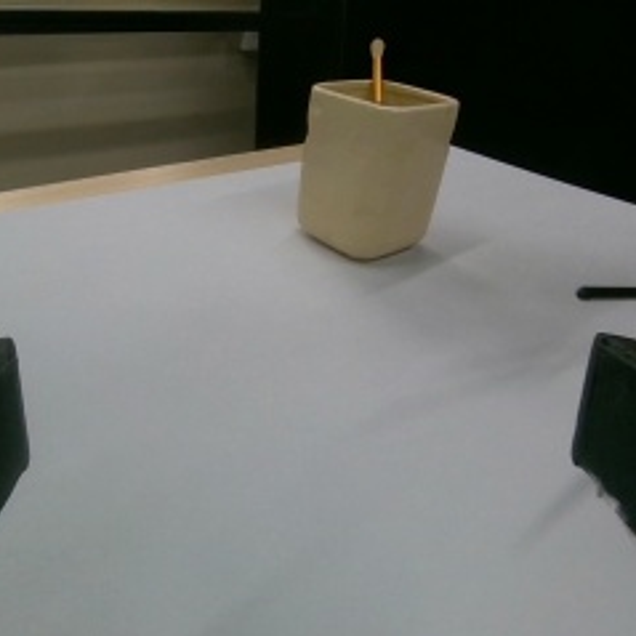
Tell me how wide the cup seen at (x=371, y=166) is. [centimeters] Round it.
Answer:
10
Say how far the cup seen at (x=371, y=166) is from the rod seen at (x=624, y=291). [centimeters] Round it.
Answer:
20
Quick one: depth of the rod seen at (x=624, y=291)? [centimeters] Round it.
Answer:
41
